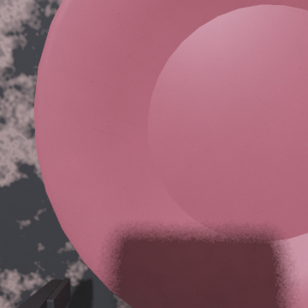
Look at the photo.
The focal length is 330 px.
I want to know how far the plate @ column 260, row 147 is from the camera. 13.6 centimetres
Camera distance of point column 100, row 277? 13.4 centimetres
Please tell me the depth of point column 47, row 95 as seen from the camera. 12.5 centimetres
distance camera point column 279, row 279 13.7 centimetres
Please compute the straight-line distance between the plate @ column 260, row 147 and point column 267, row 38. 4.5 centimetres
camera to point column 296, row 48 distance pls 12.7 centimetres
